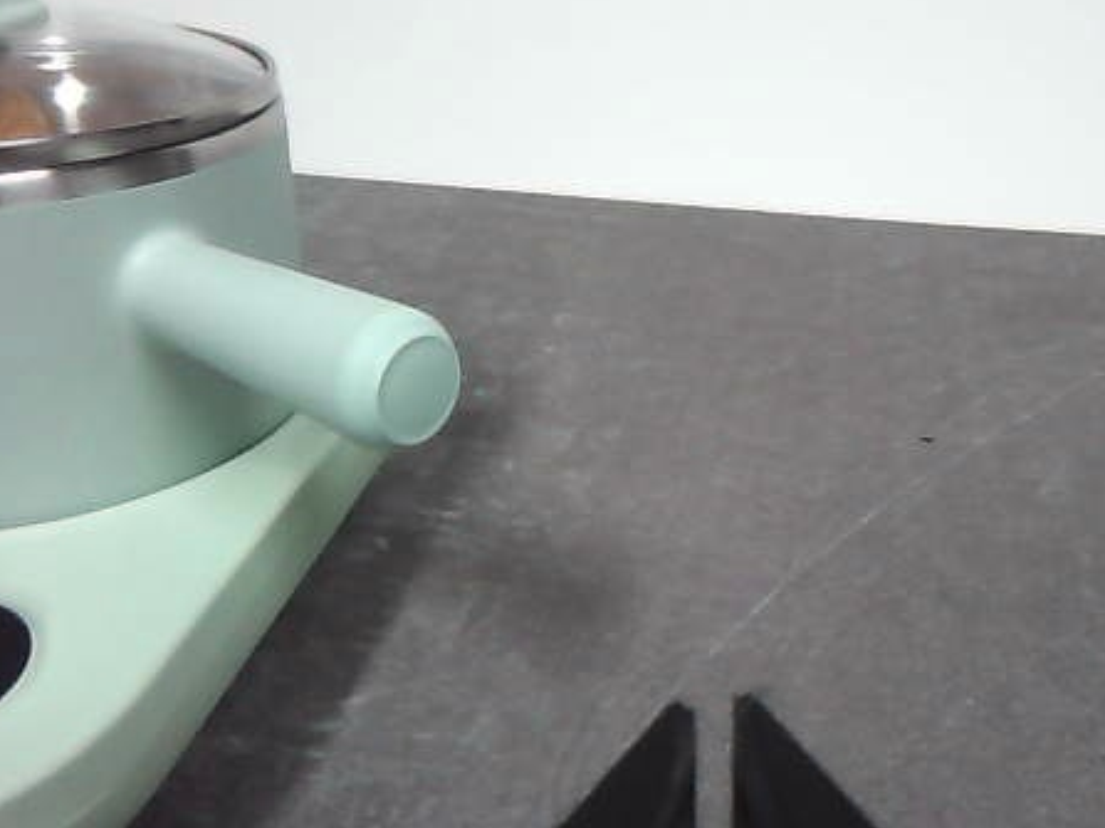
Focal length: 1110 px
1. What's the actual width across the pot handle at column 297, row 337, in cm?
Roughly 2.8 centimeters
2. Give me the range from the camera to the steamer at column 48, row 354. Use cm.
Roughly 26.2 centimeters
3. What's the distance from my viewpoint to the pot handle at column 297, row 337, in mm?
Roughly 239 millimeters
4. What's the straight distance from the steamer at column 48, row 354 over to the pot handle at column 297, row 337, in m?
Roughly 0.070 meters
